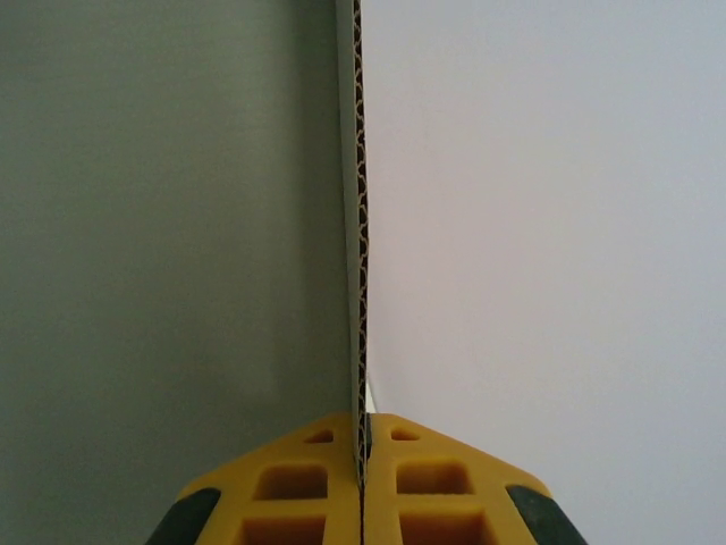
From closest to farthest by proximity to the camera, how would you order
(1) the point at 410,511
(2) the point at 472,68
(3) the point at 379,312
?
1. (1) the point at 410,511
2. (2) the point at 472,68
3. (3) the point at 379,312

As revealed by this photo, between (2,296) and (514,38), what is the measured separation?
1.367 ft

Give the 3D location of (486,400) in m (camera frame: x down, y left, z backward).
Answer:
(0.138, -0.130, -0.474)

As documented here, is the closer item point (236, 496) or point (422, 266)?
point (236, 496)

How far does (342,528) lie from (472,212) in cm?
40.7

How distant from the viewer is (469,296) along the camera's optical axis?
459 mm

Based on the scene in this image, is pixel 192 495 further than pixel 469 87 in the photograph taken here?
No

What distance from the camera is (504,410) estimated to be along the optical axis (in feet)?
1.530

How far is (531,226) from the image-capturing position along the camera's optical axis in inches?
16.28

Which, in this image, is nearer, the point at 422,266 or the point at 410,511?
the point at 410,511

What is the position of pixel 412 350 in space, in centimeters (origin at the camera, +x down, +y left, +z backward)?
(8.8, -5.3, -49.8)

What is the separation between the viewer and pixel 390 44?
43.3 cm

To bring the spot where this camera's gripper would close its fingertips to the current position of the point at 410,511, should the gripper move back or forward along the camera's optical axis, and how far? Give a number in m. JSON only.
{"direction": "back", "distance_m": 0.034}

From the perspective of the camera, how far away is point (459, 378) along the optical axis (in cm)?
48.1

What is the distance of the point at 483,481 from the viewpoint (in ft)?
0.214

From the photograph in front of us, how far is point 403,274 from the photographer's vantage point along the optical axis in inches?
19.12

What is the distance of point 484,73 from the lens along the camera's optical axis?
404 mm

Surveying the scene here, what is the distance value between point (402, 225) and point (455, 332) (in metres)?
0.127

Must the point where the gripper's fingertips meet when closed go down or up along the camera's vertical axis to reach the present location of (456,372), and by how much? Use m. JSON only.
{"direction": "down", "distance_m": 0.074}

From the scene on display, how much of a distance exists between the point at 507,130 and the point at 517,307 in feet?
0.554

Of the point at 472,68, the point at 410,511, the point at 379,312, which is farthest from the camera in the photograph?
the point at 379,312

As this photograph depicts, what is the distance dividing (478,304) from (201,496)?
41.8 centimetres

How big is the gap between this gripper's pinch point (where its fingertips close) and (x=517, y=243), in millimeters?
365

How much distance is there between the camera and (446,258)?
46.1 cm

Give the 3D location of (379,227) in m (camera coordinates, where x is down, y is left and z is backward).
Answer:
(-0.048, -0.016, -0.482)

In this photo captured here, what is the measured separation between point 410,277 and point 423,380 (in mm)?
119

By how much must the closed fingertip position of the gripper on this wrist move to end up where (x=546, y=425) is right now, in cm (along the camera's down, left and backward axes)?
(12.0, -18.3, -35.5)
